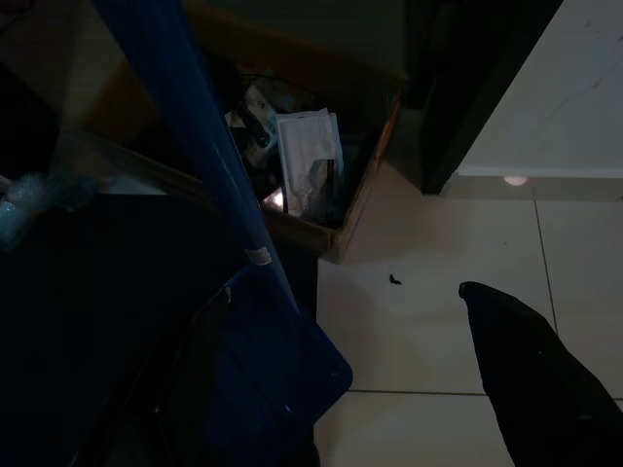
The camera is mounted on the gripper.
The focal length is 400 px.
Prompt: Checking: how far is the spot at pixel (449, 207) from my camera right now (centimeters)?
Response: The spot at pixel (449, 207) sits about 75.0 cm away.

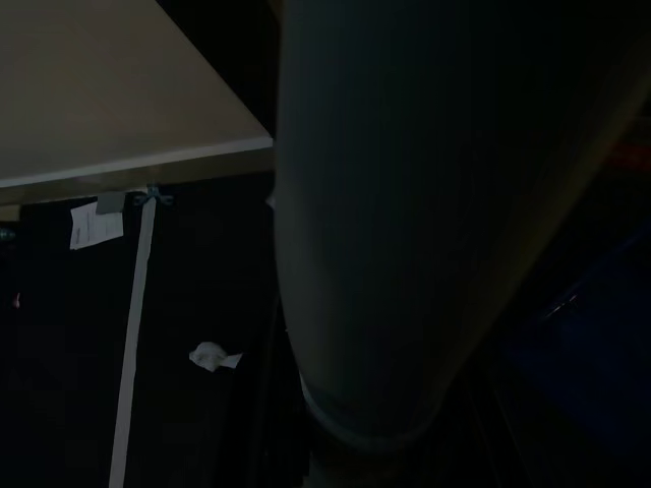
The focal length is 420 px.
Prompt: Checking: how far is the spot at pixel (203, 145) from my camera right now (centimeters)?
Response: The spot at pixel (203, 145) sits about 72.8 cm away.

